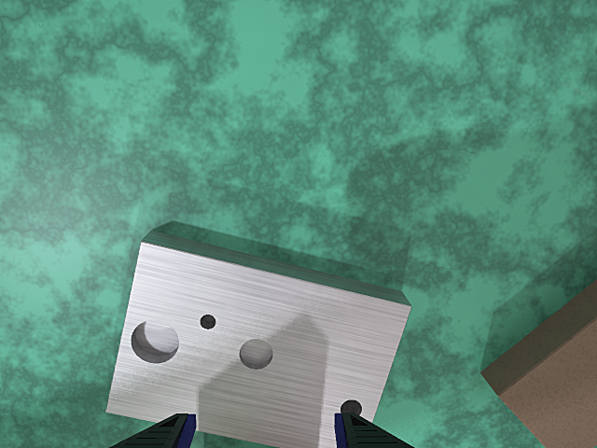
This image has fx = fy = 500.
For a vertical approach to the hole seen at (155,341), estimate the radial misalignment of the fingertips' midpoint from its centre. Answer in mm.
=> 63
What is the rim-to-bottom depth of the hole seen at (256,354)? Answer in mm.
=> 5
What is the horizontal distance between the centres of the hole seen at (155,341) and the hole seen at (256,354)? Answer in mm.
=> 53
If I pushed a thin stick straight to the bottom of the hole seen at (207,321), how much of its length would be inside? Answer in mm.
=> 9
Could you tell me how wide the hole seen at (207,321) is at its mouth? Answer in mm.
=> 8
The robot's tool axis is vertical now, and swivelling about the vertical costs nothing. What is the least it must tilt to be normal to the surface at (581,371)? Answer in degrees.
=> 0
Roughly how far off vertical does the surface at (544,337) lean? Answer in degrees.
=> 0
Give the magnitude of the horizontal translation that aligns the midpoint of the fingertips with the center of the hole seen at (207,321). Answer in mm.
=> 33
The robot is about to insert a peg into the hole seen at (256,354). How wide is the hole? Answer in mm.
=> 18
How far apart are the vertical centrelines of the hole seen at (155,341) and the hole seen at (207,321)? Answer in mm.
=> 30
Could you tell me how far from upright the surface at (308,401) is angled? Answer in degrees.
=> 90
